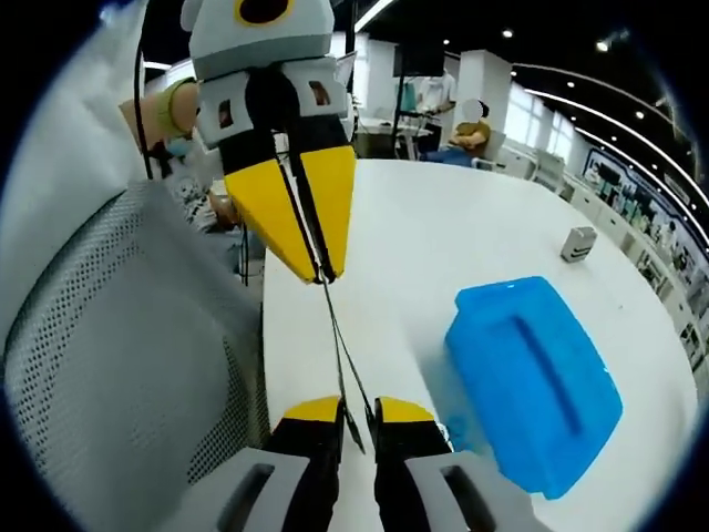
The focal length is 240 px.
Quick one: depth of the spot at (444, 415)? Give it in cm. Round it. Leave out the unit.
14
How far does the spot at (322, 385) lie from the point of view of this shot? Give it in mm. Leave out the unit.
159
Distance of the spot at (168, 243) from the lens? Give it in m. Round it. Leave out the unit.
0.12
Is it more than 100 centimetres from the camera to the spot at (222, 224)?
no
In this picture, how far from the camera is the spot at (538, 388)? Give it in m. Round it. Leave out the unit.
0.15
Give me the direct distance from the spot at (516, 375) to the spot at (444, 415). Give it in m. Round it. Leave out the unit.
0.08
